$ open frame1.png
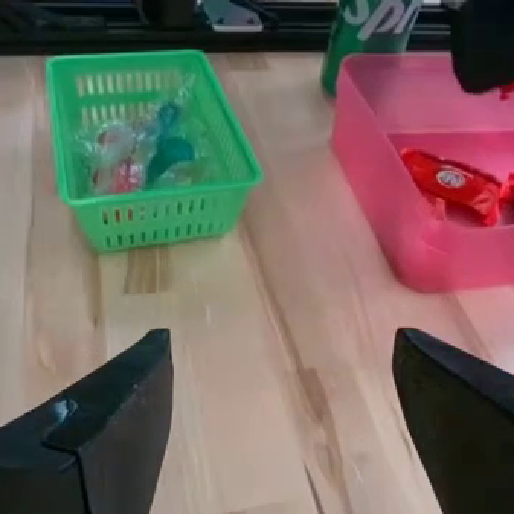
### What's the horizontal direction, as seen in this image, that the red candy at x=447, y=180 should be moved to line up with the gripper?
left

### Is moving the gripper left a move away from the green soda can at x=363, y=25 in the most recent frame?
yes

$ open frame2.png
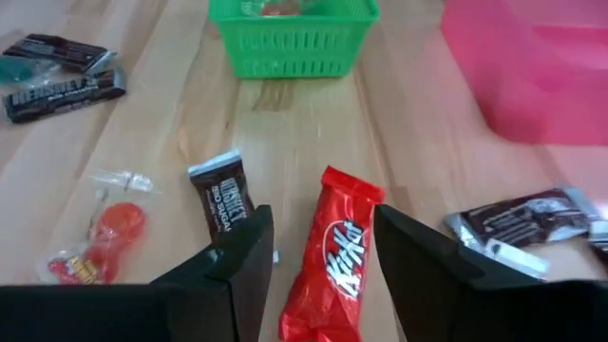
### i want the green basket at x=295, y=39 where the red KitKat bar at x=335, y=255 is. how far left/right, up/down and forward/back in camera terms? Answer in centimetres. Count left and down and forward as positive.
[-1.9, 12.9, -6.6]

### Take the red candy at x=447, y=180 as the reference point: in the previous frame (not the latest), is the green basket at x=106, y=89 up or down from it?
up

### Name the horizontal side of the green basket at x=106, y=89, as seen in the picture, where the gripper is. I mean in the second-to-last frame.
right

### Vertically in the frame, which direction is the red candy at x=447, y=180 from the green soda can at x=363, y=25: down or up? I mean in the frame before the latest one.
down

